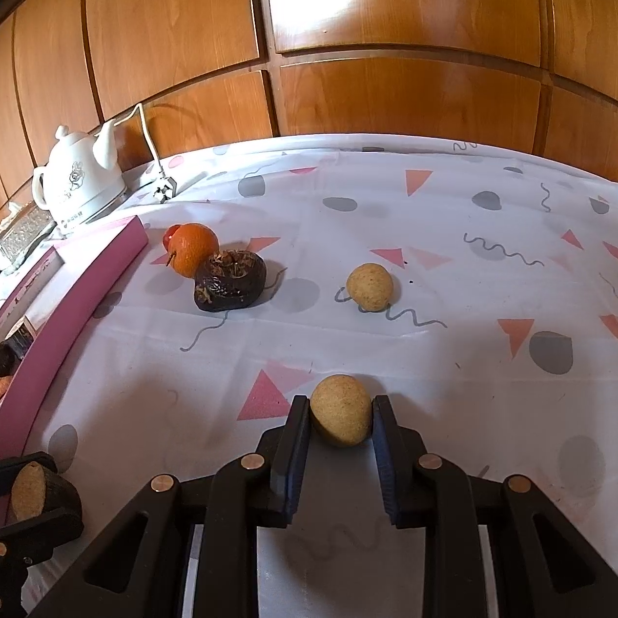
- Suppose a pointer is wrongly resting on the dark rough fruit at (231, 279) instead of the small tan ball-shaped fruit at (339, 401). To fix it, should it slide right or left in the picture?
= right
- After swapping the small tan ball-shaped fruit at (339, 401) with the dark rough fruit at (231, 279), is the small tan ball-shaped fruit at (339, 401) on the right or left side of the dark rough fruit at (231, 279), as seen by the camera?
= left
- If the picture were flipped upside down, would the small tan ball-shaped fruit at (339, 401) be above the dark rough fruit at (231, 279)?
= yes
- If this image were a map with north pointing up, which of the small tan ball-shaped fruit at (339, 401) or the dark rough fruit at (231, 279) would lie further north?
= the dark rough fruit
